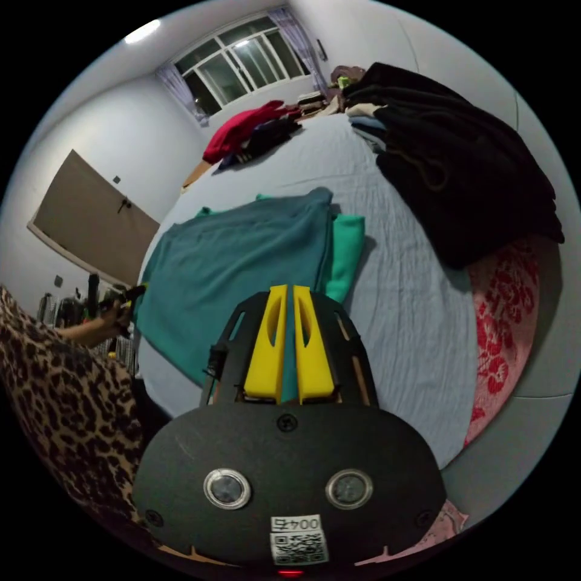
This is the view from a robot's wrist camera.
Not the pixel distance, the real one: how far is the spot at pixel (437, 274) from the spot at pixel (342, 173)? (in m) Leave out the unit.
0.296

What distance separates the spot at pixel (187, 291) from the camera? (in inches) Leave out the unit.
12.2

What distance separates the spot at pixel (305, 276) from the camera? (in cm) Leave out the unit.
21.7

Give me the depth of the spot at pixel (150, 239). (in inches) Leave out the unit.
59.3

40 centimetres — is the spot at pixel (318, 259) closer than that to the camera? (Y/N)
Y.

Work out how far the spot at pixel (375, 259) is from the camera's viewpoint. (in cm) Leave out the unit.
22.2

